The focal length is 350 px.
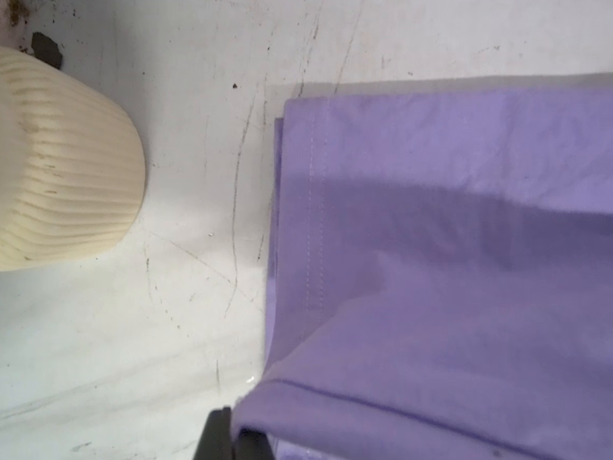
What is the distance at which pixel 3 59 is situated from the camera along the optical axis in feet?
0.414

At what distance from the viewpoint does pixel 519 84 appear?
0.575 feet

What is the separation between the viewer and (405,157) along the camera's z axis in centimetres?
17.1

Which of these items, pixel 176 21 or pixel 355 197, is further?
pixel 176 21

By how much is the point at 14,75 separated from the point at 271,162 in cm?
12.1

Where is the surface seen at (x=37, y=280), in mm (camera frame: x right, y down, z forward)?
(-179, 32, 207)

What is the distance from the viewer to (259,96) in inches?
7.48

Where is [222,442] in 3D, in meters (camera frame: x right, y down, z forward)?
(-0.019, 0.045, 0.078)

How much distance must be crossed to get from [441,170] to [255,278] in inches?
3.95

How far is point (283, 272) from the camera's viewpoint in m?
0.176

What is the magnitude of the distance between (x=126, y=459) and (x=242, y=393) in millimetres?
87

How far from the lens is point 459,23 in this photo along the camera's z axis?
0.179 meters

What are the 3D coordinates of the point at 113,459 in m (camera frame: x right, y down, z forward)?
(-0.117, 0.131, 0.197)

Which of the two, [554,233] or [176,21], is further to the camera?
[176,21]

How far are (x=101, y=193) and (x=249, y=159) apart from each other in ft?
0.256

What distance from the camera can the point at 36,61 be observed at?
0.455 ft

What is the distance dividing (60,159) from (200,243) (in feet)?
0.269

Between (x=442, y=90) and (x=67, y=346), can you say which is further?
(x=67, y=346)

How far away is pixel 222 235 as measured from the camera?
0.628 feet

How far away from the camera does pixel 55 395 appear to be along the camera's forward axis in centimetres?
20.3

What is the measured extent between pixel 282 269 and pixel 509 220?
99 millimetres
